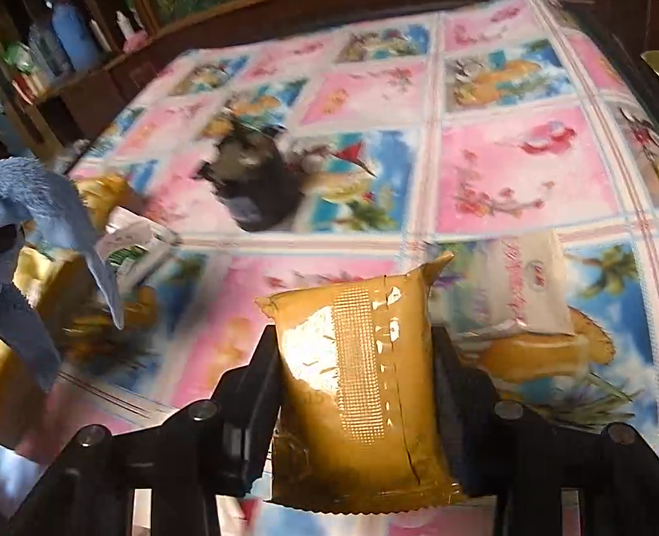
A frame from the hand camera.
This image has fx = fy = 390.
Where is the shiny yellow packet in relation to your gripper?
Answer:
The shiny yellow packet is between the two black fingers of my gripper.
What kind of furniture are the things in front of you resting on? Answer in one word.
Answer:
Table
Which one's nearer, the white tissue pack at (x=526, y=287) or the spot at (x=302, y=54)?
Answer:
The white tissue pack at (x=526, y=287).
Check: the spot at (x=543, y=498) nearer than 80 mm to camera?
Answer:
Yes.
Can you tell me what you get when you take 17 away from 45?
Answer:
Taking 17 away from 45 leaves 28.
Give the depth of the glossy pink-and-blue patterned cloth at (x=520, y=160) relative to the camera.
Answer:
Around 261 mm.
How much distance lies between the white tissue pack at (x=526, y=287) and the glossy pink-and-blue patterned cloth at (x=520, y=160), point to point?
Answer:
Around 119 mm.
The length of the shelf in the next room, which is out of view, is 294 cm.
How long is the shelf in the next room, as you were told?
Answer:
294 cm
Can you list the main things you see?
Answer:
Yellow packet, whitish packets, black crumpled object, blue plush item, bottles
